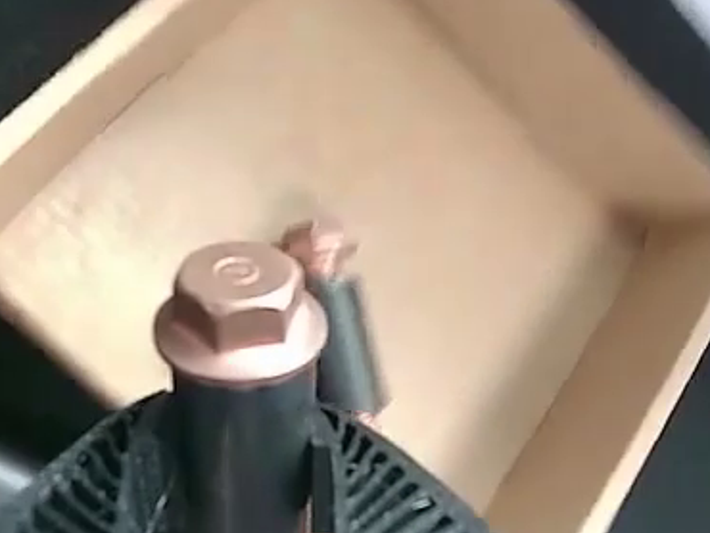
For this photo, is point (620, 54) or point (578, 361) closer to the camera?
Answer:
Point (578, 361)
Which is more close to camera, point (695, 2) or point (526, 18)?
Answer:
Point (526, 18)
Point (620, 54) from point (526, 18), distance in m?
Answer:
0.07 meters
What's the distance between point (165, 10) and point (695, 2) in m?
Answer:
0.22 meters
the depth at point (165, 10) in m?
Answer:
0.18 meters
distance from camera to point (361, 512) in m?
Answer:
0.10 meters
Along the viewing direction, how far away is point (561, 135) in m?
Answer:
0.27 meters
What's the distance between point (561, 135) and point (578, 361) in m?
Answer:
0.07 meters
